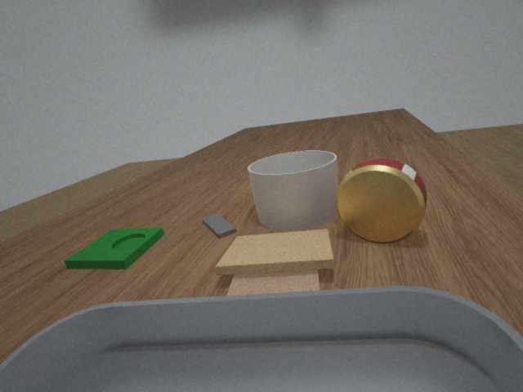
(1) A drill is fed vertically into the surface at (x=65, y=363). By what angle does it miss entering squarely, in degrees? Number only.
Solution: 90
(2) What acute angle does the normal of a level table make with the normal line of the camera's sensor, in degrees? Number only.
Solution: 71
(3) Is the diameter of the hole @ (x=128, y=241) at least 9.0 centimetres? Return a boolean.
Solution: false
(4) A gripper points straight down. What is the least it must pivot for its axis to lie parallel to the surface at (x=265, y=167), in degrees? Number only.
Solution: 1
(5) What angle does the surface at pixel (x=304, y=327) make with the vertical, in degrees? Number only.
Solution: 0
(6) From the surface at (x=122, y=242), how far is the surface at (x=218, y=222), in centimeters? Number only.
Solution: 13.0
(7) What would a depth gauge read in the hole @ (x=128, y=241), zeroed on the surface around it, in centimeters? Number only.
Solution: 0.6
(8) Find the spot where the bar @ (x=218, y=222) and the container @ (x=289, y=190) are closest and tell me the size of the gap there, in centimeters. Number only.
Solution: 3.5
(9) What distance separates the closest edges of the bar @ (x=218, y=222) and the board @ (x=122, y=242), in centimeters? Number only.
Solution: 5.6
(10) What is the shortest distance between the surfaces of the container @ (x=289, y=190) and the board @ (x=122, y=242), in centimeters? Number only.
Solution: 13.4
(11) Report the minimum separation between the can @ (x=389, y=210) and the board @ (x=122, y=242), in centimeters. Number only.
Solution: 24.0
